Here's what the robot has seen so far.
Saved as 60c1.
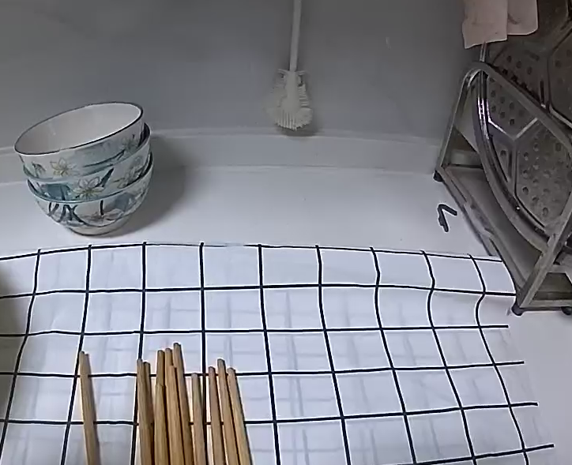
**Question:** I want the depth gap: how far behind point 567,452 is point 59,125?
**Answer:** 11.8 cm

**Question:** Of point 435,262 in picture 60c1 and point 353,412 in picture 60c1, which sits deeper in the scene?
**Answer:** point 435,262 in picture 60c1

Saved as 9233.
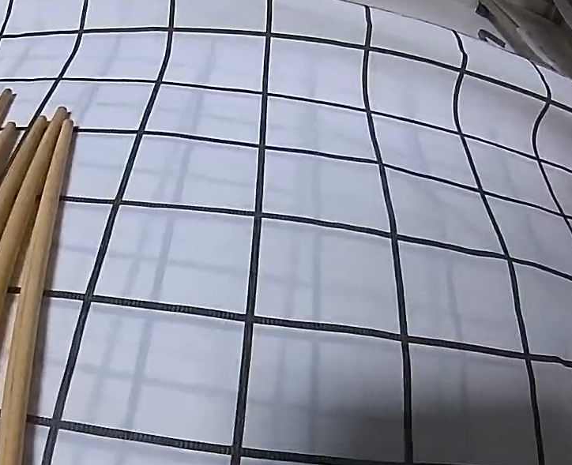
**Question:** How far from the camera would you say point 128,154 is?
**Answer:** 17.2 cm

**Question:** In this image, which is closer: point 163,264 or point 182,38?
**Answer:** point 163,264

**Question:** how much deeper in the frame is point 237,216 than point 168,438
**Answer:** 5.1 cm

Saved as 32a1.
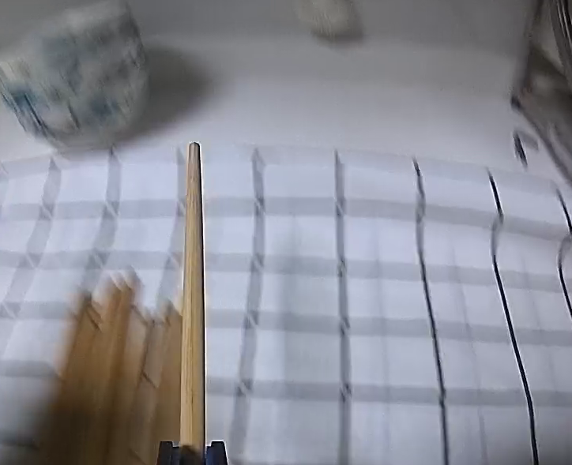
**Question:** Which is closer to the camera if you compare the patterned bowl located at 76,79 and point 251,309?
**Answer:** point 251,309

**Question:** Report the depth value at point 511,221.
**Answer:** 26.2 cm

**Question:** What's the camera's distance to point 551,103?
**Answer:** 39.8 cm

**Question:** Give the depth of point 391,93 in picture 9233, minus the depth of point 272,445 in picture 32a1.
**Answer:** 3.5 cm

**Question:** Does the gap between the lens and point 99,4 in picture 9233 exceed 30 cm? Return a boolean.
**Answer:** false

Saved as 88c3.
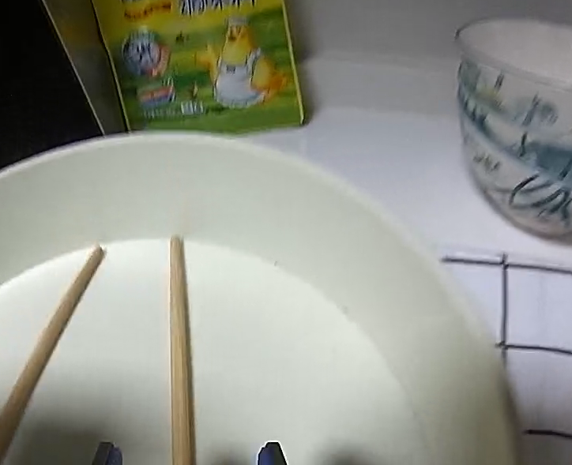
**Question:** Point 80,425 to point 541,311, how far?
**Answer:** 21.1 cm

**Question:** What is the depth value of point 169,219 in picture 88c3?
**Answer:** 22.5 cm

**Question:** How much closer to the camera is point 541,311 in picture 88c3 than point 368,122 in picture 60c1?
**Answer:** 33.3 cm

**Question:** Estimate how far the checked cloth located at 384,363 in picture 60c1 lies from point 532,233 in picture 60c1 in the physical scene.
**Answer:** 18.8 cm

